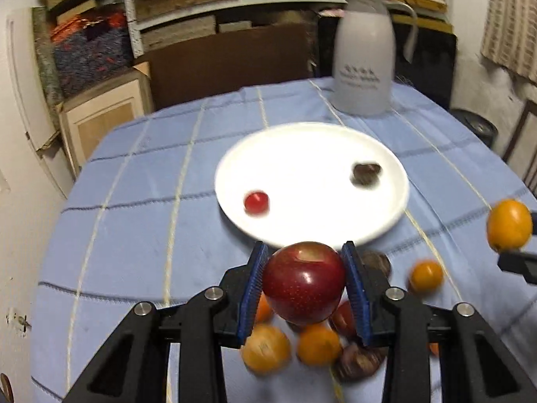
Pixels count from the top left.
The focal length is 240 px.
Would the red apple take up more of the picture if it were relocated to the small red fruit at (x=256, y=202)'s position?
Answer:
No
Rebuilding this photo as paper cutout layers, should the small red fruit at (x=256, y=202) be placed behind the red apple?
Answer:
Yes
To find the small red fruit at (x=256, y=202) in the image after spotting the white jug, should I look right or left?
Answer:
Left
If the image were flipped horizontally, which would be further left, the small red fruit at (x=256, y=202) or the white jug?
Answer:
The white jug
